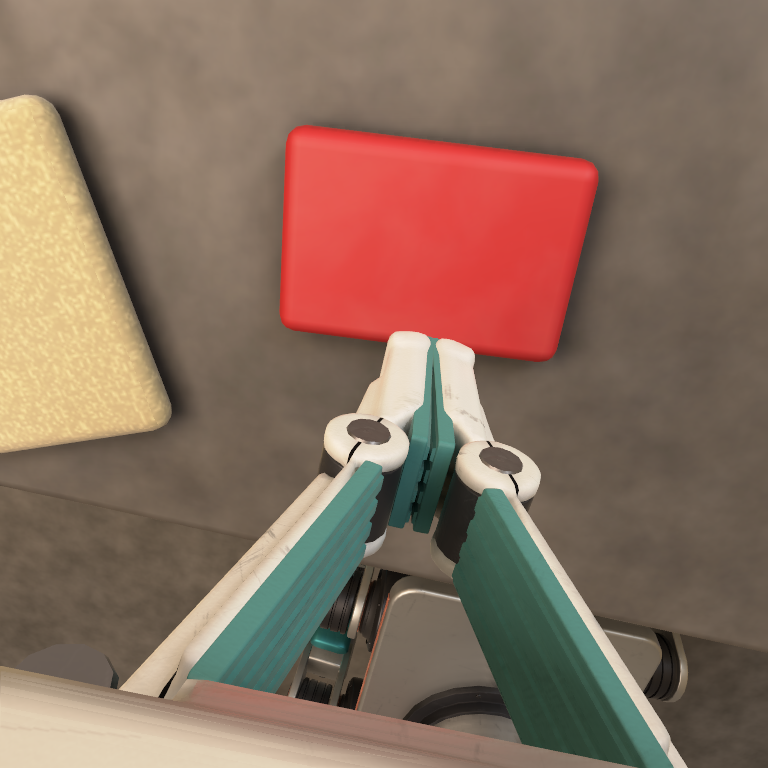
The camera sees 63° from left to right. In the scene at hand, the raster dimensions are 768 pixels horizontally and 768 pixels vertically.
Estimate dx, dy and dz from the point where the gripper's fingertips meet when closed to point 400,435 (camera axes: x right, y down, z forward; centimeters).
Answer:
(-0.7, 0.7, -4.6)

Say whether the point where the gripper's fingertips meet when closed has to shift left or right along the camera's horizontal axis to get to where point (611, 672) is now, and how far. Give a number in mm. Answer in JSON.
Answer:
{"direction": "right", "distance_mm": 20}

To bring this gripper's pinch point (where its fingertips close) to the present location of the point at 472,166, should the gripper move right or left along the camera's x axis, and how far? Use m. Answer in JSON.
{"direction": "right", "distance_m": 0.025}

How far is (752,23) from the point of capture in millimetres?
240

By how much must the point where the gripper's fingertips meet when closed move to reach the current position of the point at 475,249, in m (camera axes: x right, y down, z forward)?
(0.028, -0.060, 0.095)

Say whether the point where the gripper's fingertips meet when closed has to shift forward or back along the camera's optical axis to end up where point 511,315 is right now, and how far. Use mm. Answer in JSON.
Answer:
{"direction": "forward", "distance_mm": 106}

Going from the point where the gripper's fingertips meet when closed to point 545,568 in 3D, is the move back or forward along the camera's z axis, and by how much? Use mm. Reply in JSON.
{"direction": "back", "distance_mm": 72}

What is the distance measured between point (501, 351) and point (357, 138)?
111mm

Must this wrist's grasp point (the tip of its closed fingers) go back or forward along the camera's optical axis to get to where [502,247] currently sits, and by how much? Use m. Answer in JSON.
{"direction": "forward", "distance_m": 0.094}

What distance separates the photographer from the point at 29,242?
278 millimetres

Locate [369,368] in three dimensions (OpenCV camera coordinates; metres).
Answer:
(-0.007, -0.008, 0.314)

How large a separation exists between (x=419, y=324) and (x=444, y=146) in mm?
75

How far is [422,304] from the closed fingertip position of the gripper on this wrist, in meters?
0.114

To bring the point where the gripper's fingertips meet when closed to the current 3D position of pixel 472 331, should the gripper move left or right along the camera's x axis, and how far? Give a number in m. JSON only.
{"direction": "right", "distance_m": 0.029}

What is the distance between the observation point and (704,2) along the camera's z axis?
0.782 feet

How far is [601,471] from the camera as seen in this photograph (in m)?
0.330

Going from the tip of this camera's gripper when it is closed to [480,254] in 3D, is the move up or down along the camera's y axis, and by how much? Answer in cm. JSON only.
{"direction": "up", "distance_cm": 5.9}

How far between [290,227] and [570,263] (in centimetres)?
12.0

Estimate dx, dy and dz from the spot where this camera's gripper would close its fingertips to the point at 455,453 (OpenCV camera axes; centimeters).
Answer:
(0.5, 1.2, -3.4)

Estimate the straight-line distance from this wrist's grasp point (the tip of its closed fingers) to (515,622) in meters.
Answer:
0.079
